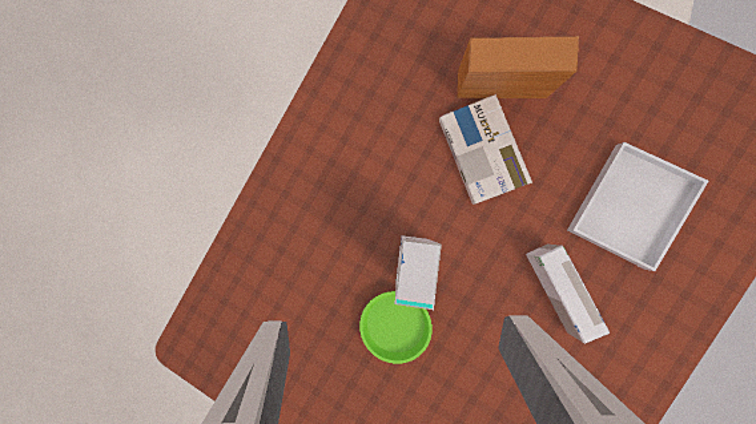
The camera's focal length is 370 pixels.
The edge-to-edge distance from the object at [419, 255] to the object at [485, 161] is 4.2 cm.
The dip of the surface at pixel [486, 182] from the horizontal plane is 0°.
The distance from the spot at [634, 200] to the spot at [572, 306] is 9.1 cm.
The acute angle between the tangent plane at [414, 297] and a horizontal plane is 0°.
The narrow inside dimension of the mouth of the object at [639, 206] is 5.4 cm.
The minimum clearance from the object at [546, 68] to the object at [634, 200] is 5.9 cm.
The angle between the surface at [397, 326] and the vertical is 90°.
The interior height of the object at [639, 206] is 0.8 cm.
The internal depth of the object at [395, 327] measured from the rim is 1.0 cm.
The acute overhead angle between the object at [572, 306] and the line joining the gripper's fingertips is 65°.
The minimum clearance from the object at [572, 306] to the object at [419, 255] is 7.1 cm.
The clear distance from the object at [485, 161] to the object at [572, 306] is 4.6 cm.
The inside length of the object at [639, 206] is 6.5 cm.
